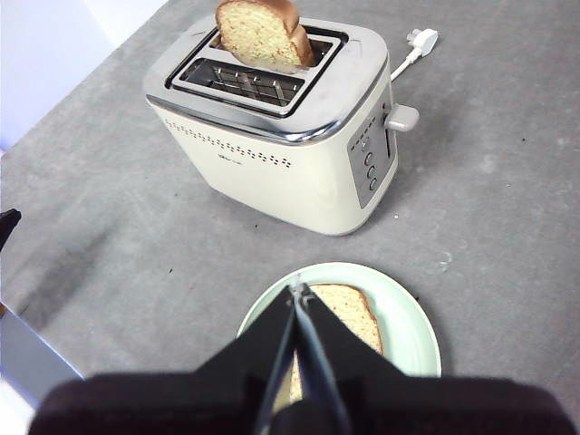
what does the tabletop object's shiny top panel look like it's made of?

It looks like polished metal.

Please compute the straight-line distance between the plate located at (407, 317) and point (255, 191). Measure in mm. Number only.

216

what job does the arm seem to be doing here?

Making toast

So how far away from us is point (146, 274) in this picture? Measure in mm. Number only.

537

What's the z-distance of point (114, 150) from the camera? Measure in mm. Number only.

695

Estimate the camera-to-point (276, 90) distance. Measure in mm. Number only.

416

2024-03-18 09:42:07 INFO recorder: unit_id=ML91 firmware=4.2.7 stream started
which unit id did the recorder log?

The logged unit id is ML91.

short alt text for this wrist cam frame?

Gripper over bread beside a toaster

